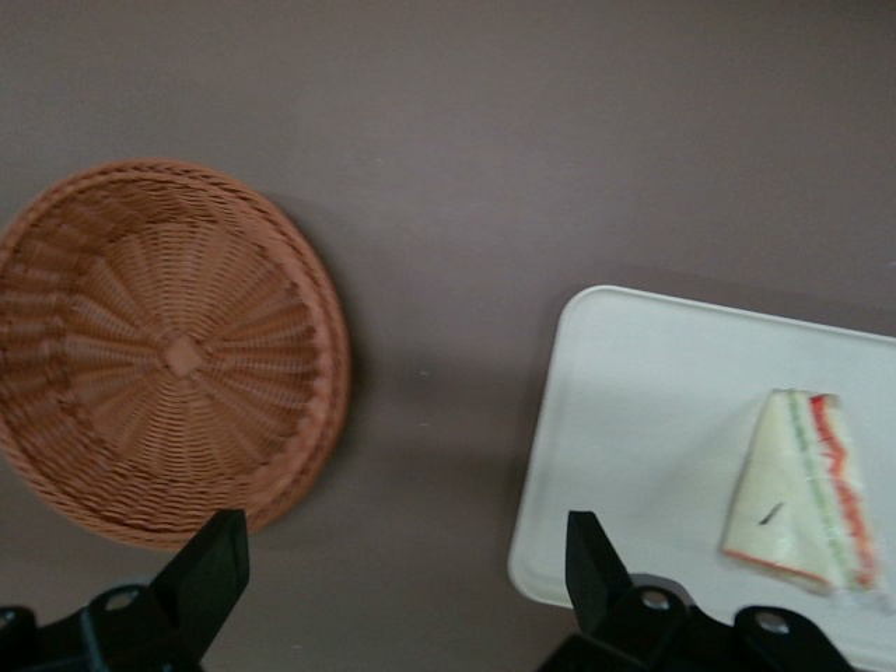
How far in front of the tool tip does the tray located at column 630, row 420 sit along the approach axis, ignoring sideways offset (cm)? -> Roughly 26.2 cm.
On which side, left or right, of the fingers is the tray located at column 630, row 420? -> Right.
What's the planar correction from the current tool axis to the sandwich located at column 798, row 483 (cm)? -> Right: 28.7 cm / down: 10.1 cm.
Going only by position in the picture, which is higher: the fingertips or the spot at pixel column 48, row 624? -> The fingertips.
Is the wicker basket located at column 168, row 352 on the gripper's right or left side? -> Left.
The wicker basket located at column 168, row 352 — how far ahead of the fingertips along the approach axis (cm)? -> Roughly 27.9 cm.
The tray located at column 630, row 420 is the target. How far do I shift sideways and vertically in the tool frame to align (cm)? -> Right: 15.6 cm / down: 5.4 cm.
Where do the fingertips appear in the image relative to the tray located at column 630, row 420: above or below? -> Below.
